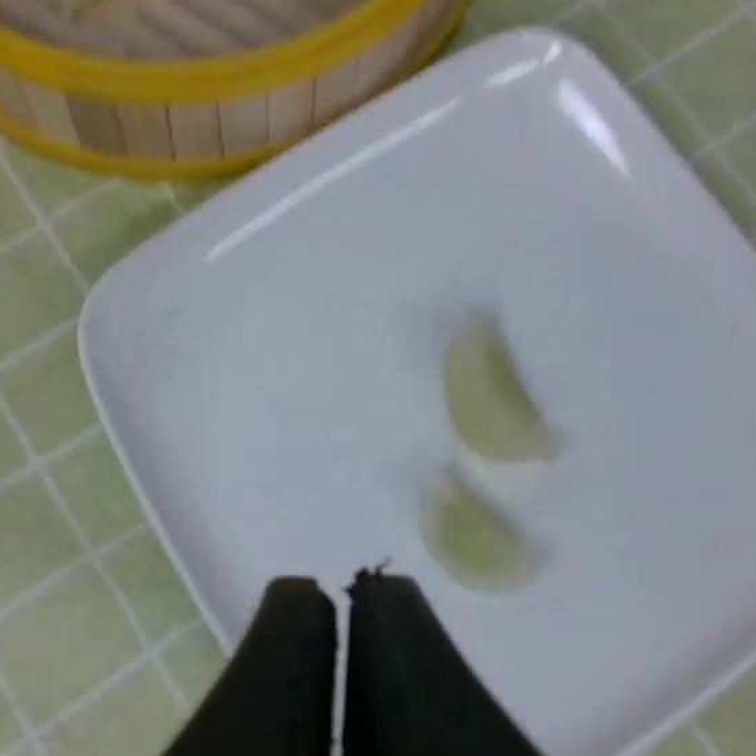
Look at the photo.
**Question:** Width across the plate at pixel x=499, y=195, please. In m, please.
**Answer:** 0.243 m

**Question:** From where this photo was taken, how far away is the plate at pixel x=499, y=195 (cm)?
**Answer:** 48.2 cm

